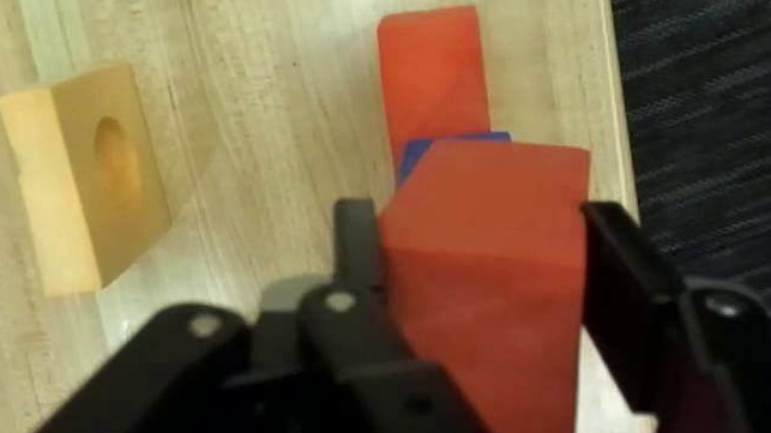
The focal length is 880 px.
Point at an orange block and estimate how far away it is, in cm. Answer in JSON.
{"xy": [68, 210], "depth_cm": 30.6}
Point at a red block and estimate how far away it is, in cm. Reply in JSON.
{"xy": [486, 317], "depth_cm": 15.7}
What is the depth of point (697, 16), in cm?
127.1
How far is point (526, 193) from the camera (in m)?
0.18
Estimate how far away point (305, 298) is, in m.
0.12
